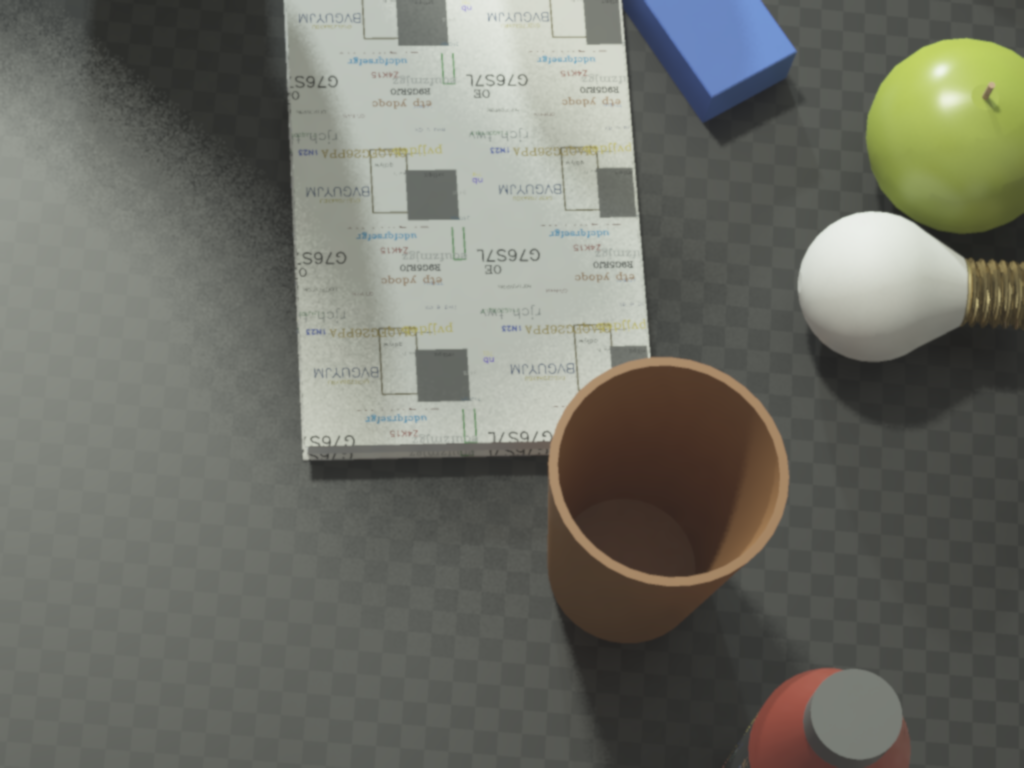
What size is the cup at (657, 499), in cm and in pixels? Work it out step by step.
Actual size ≈ 8.0 cm
Edge pixels: (548, 498), (785, 501)
Size in the image = √((785 - 548)² + (501 - 498)²) = 237 px
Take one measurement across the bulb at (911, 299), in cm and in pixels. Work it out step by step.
Actual size ≈ 4.7 cm
Edge pixels: (911, 222), (911, 350)
Size in the image = 350 - 222 = 128 px
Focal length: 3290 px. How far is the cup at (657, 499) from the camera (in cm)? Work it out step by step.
Depth = focal length · actual size / size in the image = 3290 · 8.0 / 237 = 111.1 cm
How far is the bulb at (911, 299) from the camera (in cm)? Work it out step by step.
Depth = focal length · actual size / size in the image = 3290 · 4.7 / 128 = 120.8 cm
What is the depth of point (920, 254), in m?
1.203
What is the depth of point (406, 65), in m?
1.250
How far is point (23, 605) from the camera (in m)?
1.174
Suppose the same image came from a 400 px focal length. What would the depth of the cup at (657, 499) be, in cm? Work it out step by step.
Depth = focal length · actual size / size in the image = 400 · 8.0 / 237 = 13.5 cm
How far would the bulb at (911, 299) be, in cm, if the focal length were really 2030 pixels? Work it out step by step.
Depth = focal length · actual size / size in the image = 2030 · 4.7 / 128 = 74.5 cm
